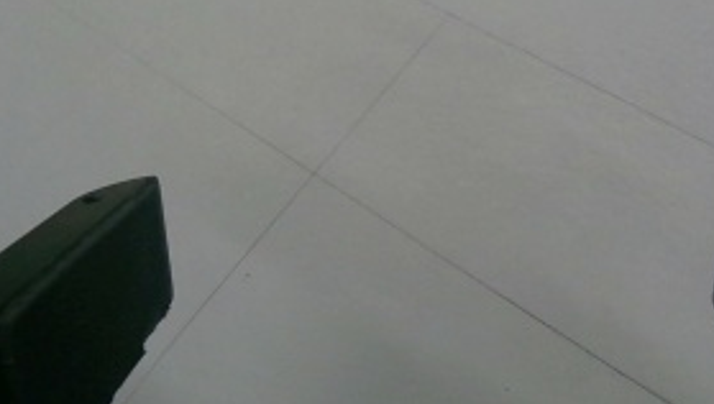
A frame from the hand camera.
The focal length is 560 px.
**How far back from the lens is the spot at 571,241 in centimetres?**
19.0 cm

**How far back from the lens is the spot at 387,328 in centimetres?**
18.5 cm

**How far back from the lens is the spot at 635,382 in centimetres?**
17.0 cm

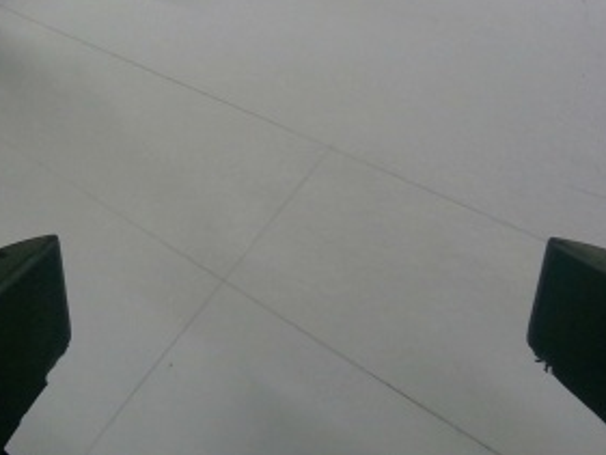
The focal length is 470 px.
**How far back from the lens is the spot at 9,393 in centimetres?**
6.6 cm

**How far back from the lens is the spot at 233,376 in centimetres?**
19.2 cm

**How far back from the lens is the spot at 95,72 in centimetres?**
29.9 cm

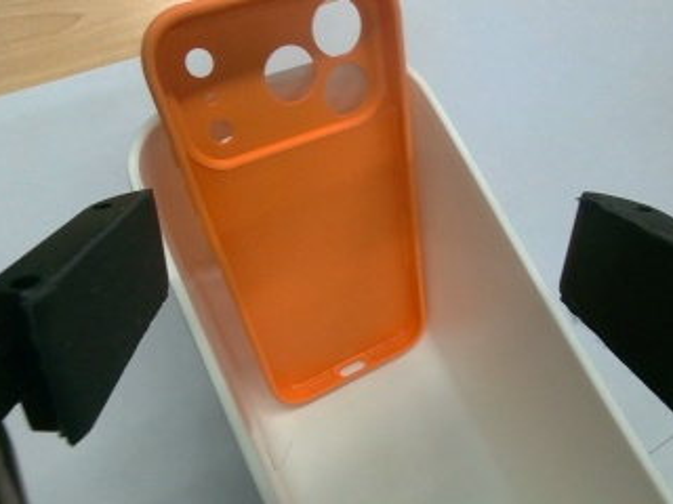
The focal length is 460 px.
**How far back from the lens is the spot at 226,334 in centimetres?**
19.8 cm

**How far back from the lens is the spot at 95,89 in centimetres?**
23.7 cm

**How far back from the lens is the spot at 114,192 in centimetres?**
22.1 cm

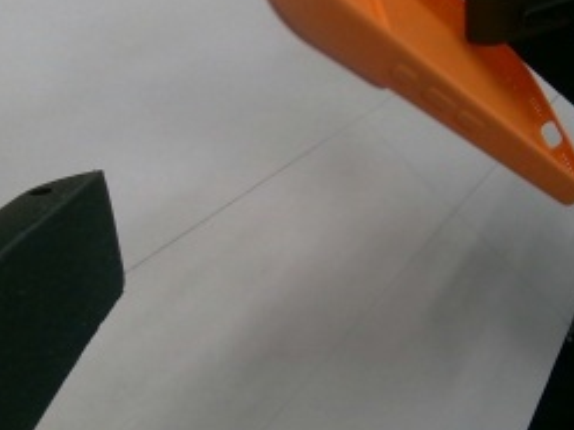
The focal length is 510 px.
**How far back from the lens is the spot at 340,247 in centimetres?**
28.3 cm

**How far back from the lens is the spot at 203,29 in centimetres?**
33.8 cm

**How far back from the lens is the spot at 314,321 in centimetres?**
25.2 cm

